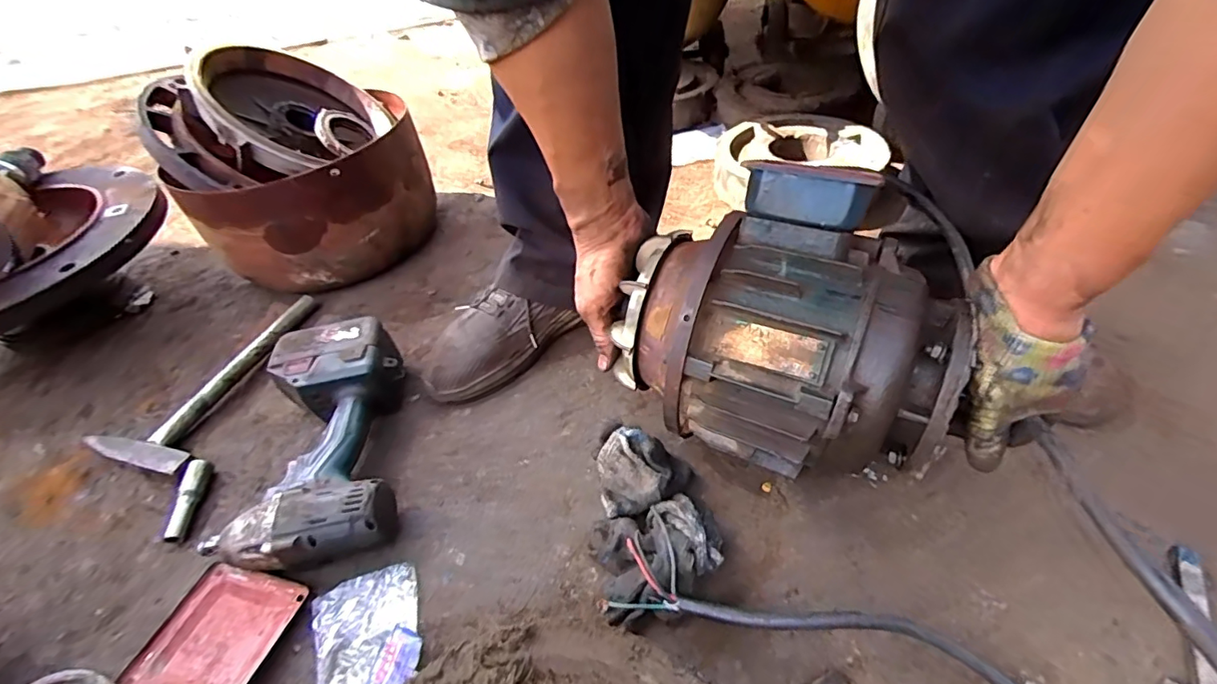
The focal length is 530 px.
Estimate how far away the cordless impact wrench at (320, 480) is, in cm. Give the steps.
Edge pixels: (373, 317), (276, 571)
True size parallel to the image plane ≈ 26.0 cm
Size in pixels = √((373 − 276)² + (571 − 317)²) = 272 px
Distance from the camera = focal length × true size / size in pixels = 530 × 26.0 / 272 = 50.7 cm
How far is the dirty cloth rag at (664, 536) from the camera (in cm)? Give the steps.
Edge pixels: (615, 421), (647, 613)
True size parallel to the image plane ≈ 15.7 cm
Size in pixels = √((647 − 615)² + (613 − 421)²) = 195 px
Distance from the camera = focal length × true size / size in pixels = 530 × 15.7 / 195 = 42.7 cm
